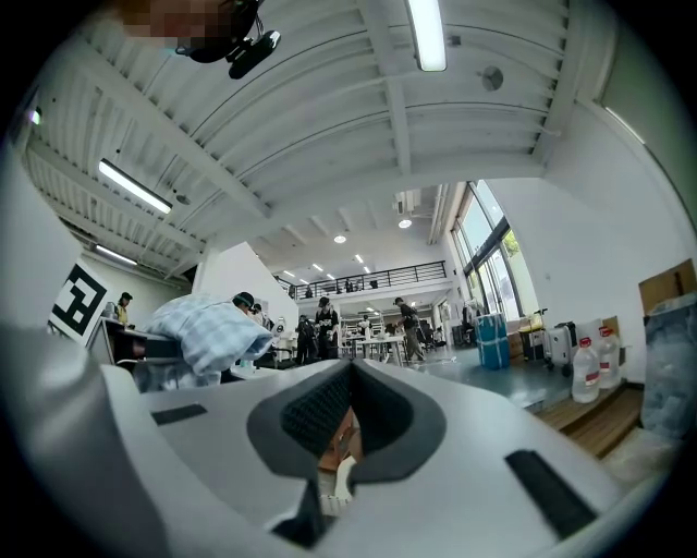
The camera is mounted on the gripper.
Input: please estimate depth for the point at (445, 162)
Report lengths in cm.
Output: Roughly 153.2 centimeters.
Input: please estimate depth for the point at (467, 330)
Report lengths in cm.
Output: Roughly 477.4 centimeters.
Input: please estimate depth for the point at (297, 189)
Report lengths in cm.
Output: Roughly 199.7 centimeters.
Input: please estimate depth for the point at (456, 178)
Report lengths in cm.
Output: Roughly 156.4 centimeters.
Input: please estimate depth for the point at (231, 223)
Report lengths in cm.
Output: Roughly 241.9 centimeters.
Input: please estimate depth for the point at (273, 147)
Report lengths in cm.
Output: Roughly 139.2 centimeters.
